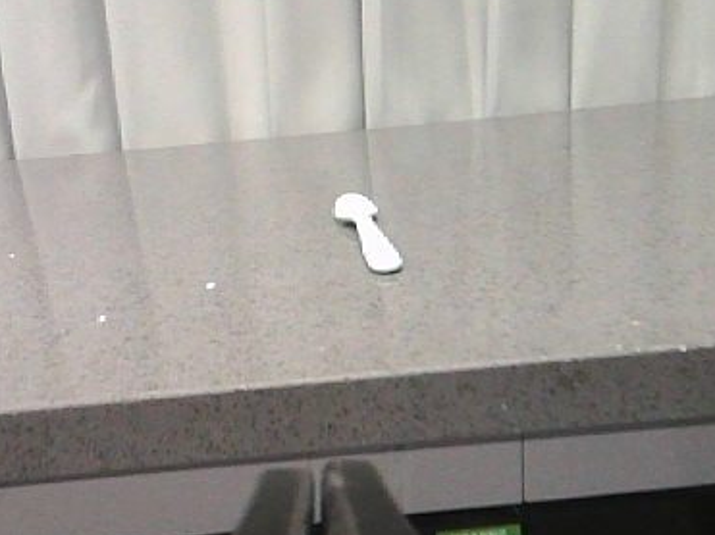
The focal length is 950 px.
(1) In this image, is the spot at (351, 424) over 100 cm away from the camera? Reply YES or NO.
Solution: NO
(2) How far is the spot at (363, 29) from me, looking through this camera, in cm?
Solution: 104.5
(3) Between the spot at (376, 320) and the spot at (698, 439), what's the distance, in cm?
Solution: 17.6
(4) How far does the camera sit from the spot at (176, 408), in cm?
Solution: 46.1
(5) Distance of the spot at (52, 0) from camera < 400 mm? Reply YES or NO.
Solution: NO
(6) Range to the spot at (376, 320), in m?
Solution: 0.530
